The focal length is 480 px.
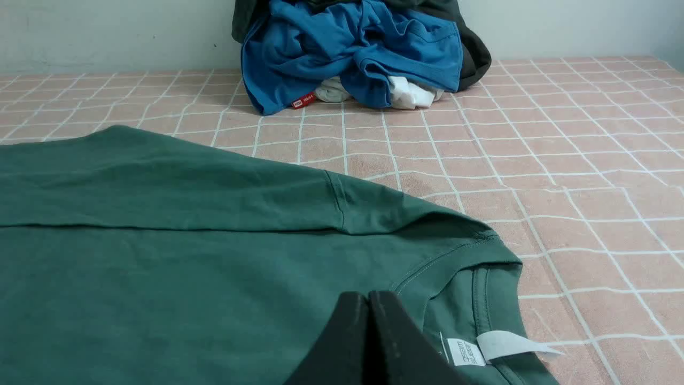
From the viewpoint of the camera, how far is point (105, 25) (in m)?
0.757

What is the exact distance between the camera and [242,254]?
383 mm

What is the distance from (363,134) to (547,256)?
0.269 m

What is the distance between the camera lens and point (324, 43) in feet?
1.955

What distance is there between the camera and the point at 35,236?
0.399 meters

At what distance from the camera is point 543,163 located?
508mm

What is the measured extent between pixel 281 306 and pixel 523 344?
15.8 cm

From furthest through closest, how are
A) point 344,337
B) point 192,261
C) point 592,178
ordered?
point 592,178 > point 192,261 > point 344,337

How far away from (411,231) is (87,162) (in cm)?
33.5

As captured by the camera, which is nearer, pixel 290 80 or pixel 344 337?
pixel 344 337

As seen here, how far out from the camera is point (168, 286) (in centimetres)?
35.5

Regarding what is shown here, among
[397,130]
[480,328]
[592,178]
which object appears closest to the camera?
[480,328]

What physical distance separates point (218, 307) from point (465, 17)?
2.079ft

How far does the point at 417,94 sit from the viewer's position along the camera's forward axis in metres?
0.620

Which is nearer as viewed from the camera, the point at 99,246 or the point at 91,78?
the point at 99,246

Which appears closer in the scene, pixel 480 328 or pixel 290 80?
pixel 480 328

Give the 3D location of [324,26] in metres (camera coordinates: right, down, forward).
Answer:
(-0.034, -0.214, 0.594)

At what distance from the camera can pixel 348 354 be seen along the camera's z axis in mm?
85

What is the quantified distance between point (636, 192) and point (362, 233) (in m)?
0.265

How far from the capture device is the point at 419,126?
59.1 cm

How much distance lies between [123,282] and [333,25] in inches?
15.36

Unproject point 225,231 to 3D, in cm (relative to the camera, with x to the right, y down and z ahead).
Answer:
(-10.7, 2.5, 41.1)

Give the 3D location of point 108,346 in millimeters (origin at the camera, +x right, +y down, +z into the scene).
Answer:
(-155, 92, 310)
